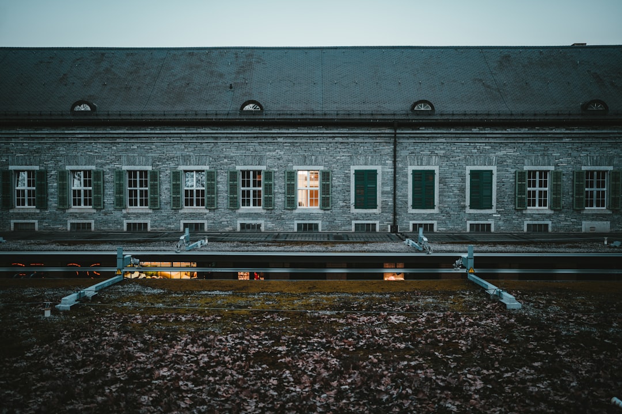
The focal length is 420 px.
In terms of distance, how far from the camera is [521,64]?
22.4 meters

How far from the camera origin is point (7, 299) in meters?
9.47

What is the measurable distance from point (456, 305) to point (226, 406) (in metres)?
5.81

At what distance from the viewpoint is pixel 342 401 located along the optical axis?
5.18m

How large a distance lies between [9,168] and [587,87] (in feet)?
91.9

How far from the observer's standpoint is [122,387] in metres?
5.51

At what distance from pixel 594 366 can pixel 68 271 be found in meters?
12.3

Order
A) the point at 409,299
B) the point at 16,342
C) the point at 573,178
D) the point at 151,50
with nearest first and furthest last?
1. the point at 16,342
2. the point at 409,299
3. the point at 573,178
4. the point at 151,50

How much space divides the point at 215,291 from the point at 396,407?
20.8ft

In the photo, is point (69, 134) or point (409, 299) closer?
point (409, 299)

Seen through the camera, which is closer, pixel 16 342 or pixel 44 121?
pixel 16 342

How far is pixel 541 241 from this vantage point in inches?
627

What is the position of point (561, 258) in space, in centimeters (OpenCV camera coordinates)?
(706, 145, 1195)

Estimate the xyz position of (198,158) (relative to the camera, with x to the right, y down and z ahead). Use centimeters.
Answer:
(-518, -224, 1950)

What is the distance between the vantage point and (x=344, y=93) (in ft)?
68.5

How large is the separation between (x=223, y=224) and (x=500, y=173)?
42.0 feet

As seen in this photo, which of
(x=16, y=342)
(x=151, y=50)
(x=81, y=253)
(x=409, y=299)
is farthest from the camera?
(x=151, y=50)

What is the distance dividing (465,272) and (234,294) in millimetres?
6068

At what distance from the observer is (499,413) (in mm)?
4875

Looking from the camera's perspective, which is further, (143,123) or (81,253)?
(143,123)

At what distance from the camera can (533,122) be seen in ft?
62.4

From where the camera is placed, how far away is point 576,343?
693 centimetres

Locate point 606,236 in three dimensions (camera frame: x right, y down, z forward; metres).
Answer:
(12.59, 1.27, 18.08)
